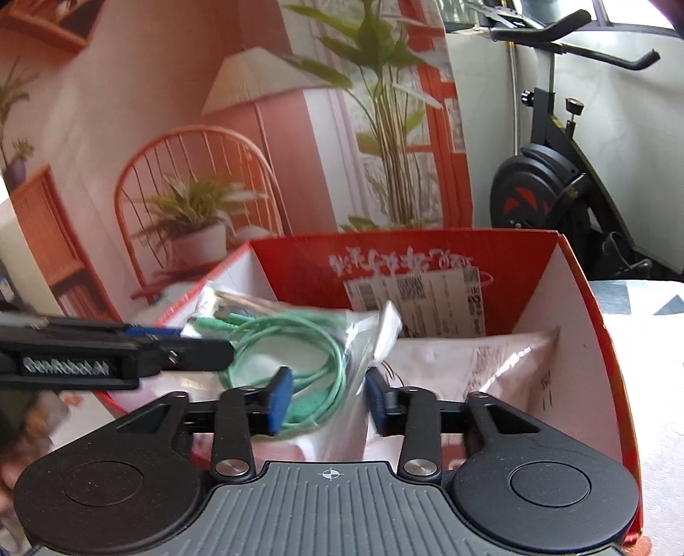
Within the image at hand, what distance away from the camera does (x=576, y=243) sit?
689 millimetres

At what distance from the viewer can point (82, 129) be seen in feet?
1.694

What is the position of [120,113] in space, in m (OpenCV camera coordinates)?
(-0.474, -0.426, 0.529)

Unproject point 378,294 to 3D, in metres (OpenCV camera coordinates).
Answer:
(0.050, -0.004, 0.305)

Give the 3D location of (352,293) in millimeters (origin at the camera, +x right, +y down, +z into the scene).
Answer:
(26, -6, 317)

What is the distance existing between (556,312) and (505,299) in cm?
7.0

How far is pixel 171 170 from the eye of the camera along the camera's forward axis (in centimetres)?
63.2

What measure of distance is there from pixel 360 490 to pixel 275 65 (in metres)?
0.752

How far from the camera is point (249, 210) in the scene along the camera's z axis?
723 mm

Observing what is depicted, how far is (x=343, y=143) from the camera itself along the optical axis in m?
0.676

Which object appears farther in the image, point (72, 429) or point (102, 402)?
point (72, 429)

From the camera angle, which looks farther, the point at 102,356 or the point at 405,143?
the point at 405,143

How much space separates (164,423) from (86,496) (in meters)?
0.033

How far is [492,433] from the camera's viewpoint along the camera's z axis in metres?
0.063

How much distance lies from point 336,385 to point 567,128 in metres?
0.922

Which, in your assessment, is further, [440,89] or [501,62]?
[501,62]

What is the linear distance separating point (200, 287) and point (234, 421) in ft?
0.737

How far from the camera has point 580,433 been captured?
0.349ft

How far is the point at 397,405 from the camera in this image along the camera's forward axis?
99 mm

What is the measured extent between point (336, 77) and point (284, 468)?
753 millimetres

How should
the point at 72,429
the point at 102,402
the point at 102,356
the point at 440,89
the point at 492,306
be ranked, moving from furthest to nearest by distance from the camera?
the point at 440,89 > the point at 72,429 > the point at 492,306 > the point at 102,402 > the point at 102,356

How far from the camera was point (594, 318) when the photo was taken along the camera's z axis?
129 millimetres

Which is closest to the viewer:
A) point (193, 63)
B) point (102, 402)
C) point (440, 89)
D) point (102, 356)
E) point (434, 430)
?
point (434, 430)
